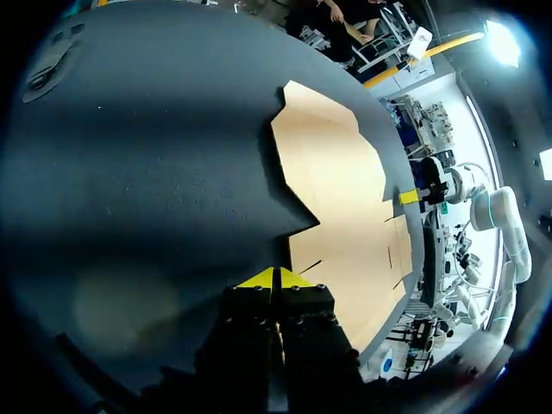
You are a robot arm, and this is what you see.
Q1. depth from camera for the spot at pixel (241, 240)
(Unit: m) Answer in JSON.
A1. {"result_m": 0.129}

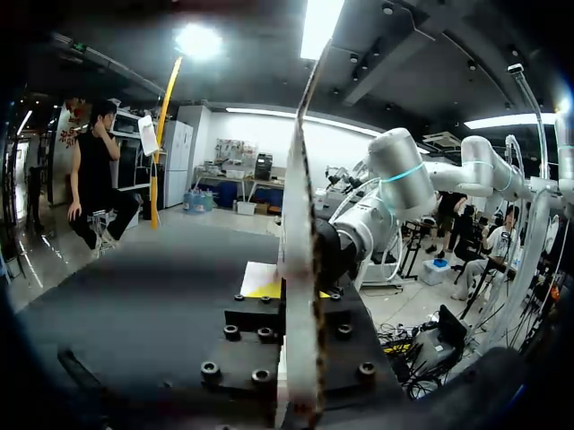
Q2. depth from camera for the spot at pixel (379, 286)
(Unit: m) Answer in JSON.
A2. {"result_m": 1.777}

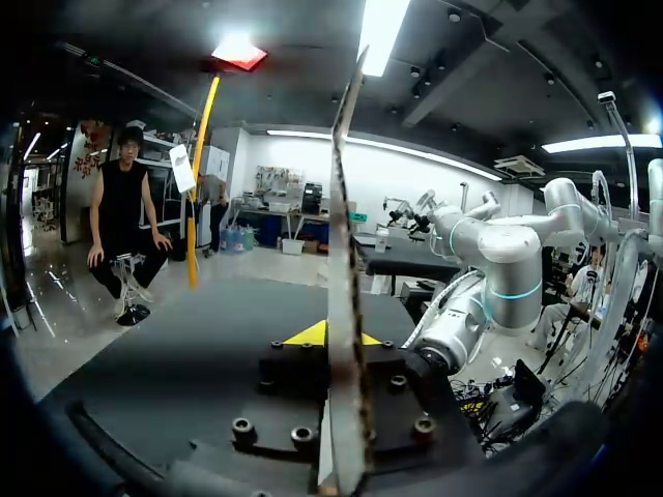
Q3. depth from camera for the spot at pixel (314, 200)
(Unit: m) Answer in JSON.
A3. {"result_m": 4.459}

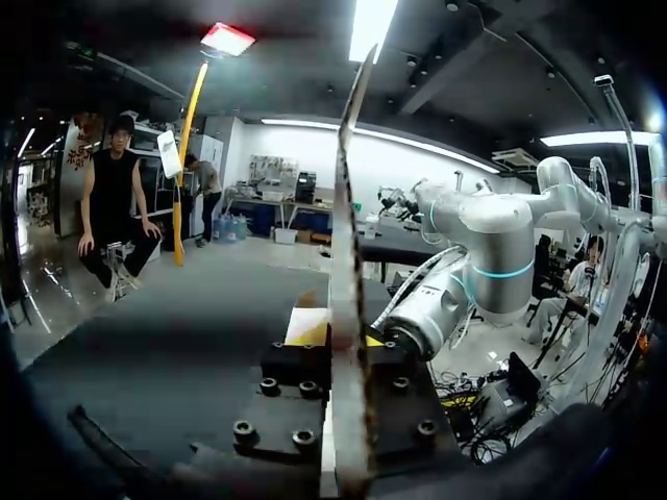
Q4. depth from camera for the spot at pixel (231, 70)
(Unit: m) Answer in JSON.
A4. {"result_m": 2.760}

